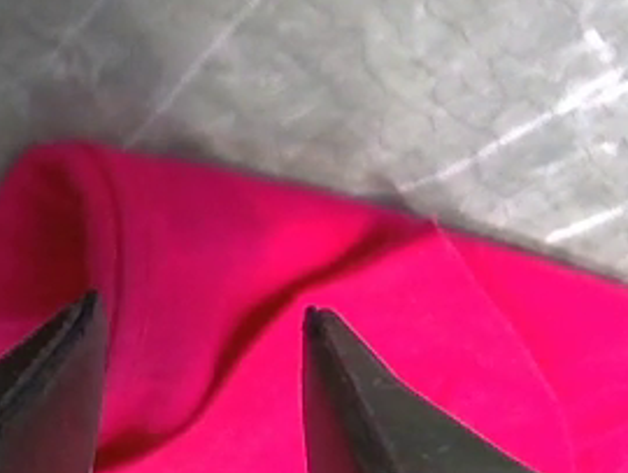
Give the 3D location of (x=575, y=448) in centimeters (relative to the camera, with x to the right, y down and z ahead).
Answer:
(8.7, 7.1, 31.3)

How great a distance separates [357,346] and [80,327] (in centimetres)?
3.9

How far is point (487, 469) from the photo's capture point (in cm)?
8.4

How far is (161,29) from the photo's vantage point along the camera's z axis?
0.484 ft

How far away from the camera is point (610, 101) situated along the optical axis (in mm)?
217

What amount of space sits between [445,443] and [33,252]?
0.305 feet

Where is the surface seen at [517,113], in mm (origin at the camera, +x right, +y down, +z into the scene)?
(44, -27, 204)

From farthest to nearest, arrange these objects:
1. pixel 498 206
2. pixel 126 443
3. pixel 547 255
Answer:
pixel 547 255
pixel 498 206
pixel 126 443

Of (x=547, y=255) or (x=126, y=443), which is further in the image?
(x=547, y=255)

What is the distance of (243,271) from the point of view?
18.2 centimetres

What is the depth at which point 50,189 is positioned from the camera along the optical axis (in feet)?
0.50

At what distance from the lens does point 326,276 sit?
0.20m

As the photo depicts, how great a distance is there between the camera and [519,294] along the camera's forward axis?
242 millimetres

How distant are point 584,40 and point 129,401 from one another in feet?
0.40

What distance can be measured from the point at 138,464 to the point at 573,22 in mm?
132

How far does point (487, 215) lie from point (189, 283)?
0.268 ft

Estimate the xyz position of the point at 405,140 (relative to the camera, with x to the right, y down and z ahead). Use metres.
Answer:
(0.019, -0.020, 0.192)

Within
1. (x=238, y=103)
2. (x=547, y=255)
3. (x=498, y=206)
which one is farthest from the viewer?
(x=547, y=255)

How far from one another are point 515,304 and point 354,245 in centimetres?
6.6

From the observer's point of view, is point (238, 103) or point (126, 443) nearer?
point (238, 103)

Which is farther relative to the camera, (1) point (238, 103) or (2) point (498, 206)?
(2) point (498, 206)

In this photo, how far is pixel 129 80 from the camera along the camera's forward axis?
0.15 metres

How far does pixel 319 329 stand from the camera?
13.2 centimetres
